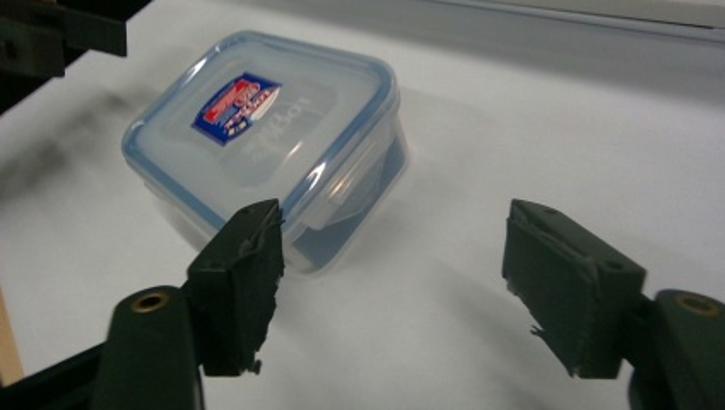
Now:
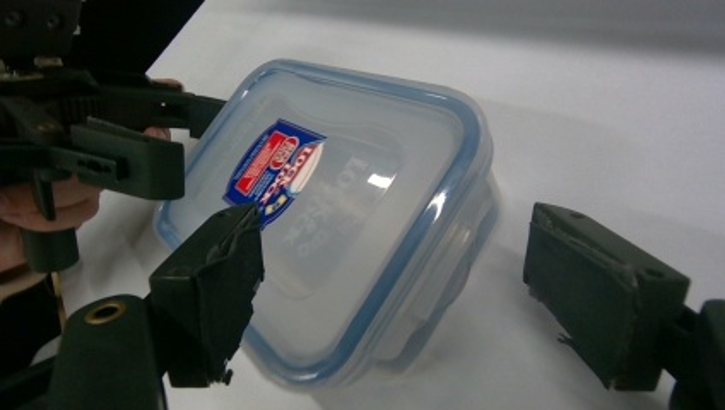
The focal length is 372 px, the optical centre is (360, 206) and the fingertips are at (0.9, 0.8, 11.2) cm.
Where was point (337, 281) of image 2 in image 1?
[282, 176]
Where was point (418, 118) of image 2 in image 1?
[351, 75]
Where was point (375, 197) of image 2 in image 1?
[313, 123]
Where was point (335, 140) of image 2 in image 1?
[289, 87]
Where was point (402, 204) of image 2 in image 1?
[331, 127]
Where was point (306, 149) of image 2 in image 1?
[266, 92]
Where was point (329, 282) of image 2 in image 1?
[275, 177]
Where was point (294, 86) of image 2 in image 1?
[259, 50]
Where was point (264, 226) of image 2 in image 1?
[226, 143]
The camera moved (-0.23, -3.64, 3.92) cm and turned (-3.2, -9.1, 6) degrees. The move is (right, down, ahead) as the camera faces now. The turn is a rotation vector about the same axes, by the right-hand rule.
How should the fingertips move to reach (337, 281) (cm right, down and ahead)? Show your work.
Same point in image 1: (282, 176)
Lens distortion: small
Corrected for the turn = (282, 176) rotated by (3.2, 9.1, -6) degrees = (338, 161)
Shift in y = 161 − 281 = -120 px
Pixels from centre = 161 − 206 = -45 px
Depth = (focal length × move down − pixels from centre × move ahead) ÷ shift = (372 × (-3.64) − (-45) × 3.92) ÷ (-120) = (-1354.08 − (-176.4)) ÷ (-120) = -1177.68 ÷ (-120) = 9.8 cm
Right of the camera = (x − centre x) × depth ÷ focal length = (337 − 360) × 9.8 ÷ 372 = -0.6 cm
Down from the camera = (y − centre y) × depth ÷ focal length = (281 − 206) × 9.8 ÷ 372 = 2.0 cm
Offset = (right, down, depth) − fingertips = (-0.6, 2.0, 9.8) − (0.9, 0.8, 11.2) = (-1.5, 1.2, -1.4) cm
Between the fingers? yes
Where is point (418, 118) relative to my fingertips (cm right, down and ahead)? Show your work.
Same point in image 1: (351, 75)
Lens distortion: small
Corrected for the turn = (351, 75) rotated by (3.2, 9.1, -6) degrees = (396, 49)
Shift in y = 49 − 118 = -69 px
Pixels from centre = 49 − 206 = -157 px
Depth = (focal length × move down − pixels from centre × move ahead) ÷ shift = (372 × (-3.64) − (-157) × 3.92) ÷ (-69) = (-1354.08 − (-615.44)) ÷ (-69) = -738.64 ÷ (-69) = 10.7 cm
Right of the camera = (x − centre x) × depth ÷ focal length = (418 − 360) × 10.7 ÷ 372 = 1.7 cm
Down from the camera = (y − centre y) × depth ÷ focal length = (118 − 206) × 10.7 ÷ 372 = -2.5 cm
Offset = (right, down, depth) − fingertips = (1.7, -2.5, 10.7) − (0.9, 0.8, 11.2) = (0.8, -3.3, -0.5) cm
Between the fingers? no
